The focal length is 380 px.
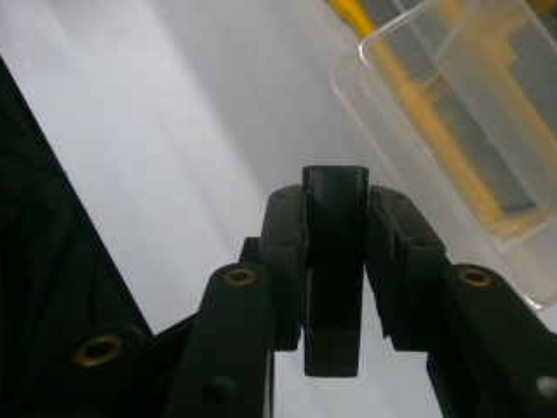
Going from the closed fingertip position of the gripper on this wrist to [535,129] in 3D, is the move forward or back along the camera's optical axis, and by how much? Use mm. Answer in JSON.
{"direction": "forward", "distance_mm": 104}

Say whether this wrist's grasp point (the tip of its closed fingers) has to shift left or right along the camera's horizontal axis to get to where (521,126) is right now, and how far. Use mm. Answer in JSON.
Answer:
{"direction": "right", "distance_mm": 132}

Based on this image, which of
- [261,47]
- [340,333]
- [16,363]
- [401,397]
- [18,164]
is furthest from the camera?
[18,164]

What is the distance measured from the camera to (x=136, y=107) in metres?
0.346

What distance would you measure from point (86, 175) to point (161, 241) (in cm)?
8.8

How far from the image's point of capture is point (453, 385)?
65 millimetres

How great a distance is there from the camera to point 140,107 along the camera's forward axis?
34.6cm

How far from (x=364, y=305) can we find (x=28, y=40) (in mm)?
381

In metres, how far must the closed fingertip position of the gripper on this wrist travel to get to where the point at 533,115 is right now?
0.180

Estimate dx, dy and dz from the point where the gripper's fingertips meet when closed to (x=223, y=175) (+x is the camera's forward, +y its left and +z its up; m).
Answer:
(0.225, 0.064, 0.036)

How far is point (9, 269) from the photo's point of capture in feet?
1.249

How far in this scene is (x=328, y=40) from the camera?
349 millimetres

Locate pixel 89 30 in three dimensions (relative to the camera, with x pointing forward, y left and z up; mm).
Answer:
(357, 172, 163)

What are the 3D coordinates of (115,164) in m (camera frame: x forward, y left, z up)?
(0.341, 0.141, 0.039)

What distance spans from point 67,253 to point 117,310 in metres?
0.083

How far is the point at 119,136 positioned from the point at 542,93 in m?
0.323

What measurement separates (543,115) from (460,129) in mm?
83

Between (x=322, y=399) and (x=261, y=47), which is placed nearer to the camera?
(x=322, y=399)

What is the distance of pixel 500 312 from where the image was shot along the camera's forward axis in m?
0.061

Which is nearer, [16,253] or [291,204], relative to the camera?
[291,204]

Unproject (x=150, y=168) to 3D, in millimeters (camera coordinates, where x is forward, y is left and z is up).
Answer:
(339, 111, 36)

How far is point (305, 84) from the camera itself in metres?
0.344

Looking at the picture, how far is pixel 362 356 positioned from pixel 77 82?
347 millimetres

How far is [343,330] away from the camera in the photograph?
108 millimetres

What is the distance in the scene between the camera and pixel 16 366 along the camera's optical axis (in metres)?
0.377

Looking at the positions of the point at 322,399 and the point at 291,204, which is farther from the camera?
the point at 322,399

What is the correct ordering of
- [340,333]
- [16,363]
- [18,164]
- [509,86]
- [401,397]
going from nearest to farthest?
[340,333] → [509,86] → [401,397] → [16,363] → [18,164]
